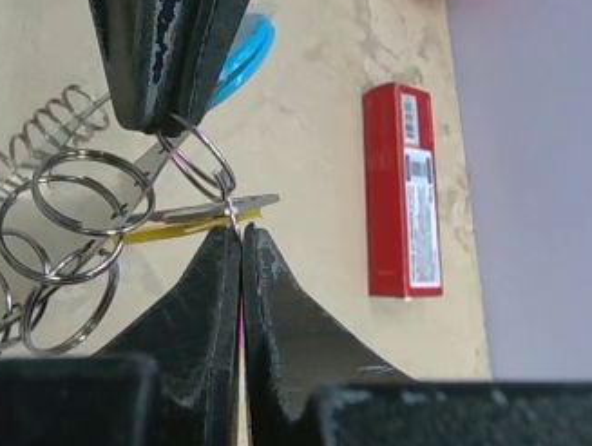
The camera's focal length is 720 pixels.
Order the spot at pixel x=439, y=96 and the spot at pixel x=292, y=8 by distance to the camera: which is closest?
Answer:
The spot at pixel x=292, y=8.
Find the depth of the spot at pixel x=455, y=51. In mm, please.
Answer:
750mm.
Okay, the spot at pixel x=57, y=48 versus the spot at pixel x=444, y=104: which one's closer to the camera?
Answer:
The spot at pixel x=57, y=48.
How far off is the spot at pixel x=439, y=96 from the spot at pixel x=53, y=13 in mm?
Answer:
405mm.
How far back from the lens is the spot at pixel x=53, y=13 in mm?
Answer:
474mm.
